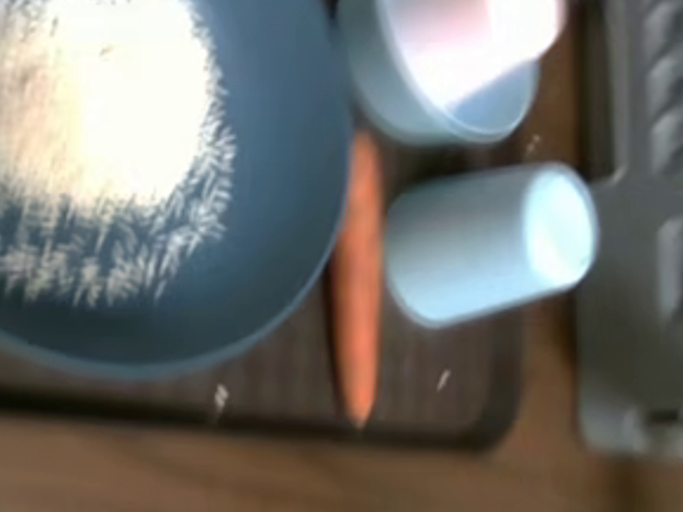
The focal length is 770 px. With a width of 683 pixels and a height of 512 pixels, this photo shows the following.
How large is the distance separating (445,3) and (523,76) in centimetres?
8.1

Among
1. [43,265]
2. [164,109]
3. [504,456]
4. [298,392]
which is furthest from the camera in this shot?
[504,456]

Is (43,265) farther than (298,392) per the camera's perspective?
No

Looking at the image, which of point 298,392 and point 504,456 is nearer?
point 298,392

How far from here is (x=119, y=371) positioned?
0.236 m

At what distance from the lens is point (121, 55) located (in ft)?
1.005

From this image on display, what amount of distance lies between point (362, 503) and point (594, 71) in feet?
1.142

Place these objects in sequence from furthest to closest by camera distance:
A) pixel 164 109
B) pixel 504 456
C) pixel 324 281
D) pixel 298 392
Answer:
pixel 504 456
pixel 324 281
pixel 298 392
pixel 164 109

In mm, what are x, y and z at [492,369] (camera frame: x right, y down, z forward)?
(86, 66, 442)

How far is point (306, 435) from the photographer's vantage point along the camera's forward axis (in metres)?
0.345

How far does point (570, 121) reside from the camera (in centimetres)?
54.7

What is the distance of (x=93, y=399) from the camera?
281 mm

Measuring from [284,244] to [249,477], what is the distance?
101 mm

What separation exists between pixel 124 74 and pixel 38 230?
7.3cm

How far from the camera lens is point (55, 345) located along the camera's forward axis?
232 mm

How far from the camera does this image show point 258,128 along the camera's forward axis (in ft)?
1.102

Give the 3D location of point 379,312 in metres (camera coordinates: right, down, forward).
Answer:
(0.018, 0.029, 0.390)

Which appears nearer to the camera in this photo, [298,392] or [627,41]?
[298,392]

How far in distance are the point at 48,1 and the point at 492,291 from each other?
231mm

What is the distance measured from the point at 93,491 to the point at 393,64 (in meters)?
0.228

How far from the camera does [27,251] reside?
26.9cm

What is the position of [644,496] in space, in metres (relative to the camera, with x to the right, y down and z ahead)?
(0.209, 0.167, 0.530)

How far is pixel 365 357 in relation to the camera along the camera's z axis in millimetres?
353
